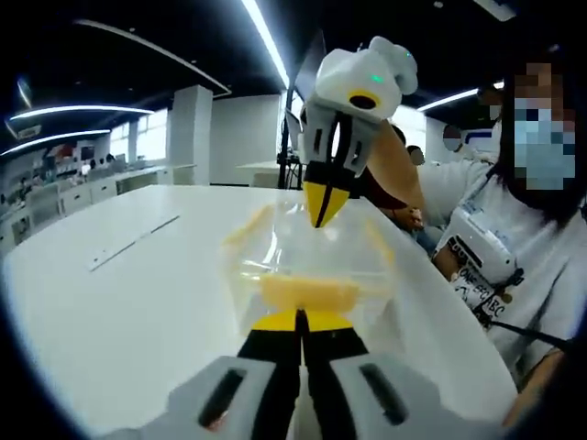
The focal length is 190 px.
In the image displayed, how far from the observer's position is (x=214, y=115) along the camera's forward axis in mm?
4301

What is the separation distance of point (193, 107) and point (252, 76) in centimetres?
143.3

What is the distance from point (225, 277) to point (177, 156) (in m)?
4.414

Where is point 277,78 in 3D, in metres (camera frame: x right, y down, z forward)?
(-0.446, -3.101, 3.421)

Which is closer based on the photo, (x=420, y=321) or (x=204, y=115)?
(x=420, y=321)

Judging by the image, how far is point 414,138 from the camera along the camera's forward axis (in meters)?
4.128

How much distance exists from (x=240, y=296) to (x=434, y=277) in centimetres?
29.5

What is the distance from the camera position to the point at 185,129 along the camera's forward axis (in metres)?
3.362

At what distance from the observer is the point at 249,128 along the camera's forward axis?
4.377m

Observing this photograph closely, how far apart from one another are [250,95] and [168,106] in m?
2.407

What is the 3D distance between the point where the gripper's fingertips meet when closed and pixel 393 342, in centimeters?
12.5

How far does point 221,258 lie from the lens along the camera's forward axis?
0.938 ft

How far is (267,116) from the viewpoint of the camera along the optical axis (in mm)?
4286

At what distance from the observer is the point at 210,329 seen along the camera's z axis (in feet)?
0.509

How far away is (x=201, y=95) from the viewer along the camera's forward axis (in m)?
3.293

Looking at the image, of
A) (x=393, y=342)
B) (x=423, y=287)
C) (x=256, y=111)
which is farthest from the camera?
(x=256, y=111)

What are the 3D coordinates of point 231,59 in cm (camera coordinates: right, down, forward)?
(-119.2, -288.8, 243.5)

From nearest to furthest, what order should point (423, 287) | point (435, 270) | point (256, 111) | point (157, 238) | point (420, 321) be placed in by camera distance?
1. point (420, 321)
2. point (423, 287)
3. point (435, 270)
4. point (157, 238)
5. point (256, 111)

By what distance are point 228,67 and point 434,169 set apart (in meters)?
4.052

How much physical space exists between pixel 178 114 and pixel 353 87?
4.726 m

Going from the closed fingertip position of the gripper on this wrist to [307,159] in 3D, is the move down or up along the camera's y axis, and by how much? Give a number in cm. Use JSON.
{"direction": "up", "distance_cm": 10.8}

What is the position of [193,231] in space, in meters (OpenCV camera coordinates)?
(-0.223, 0.026, 0.374)

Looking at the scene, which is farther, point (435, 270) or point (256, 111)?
point (256, 111)

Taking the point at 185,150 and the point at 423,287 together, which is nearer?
the point at 423,287

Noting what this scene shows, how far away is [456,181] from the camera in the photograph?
0.948 ft

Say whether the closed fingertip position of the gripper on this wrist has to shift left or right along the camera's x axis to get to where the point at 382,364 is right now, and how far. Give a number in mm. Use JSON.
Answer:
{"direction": "right", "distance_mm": 31}

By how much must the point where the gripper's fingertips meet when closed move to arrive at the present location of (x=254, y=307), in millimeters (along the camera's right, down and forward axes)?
(-45, 47, 70)
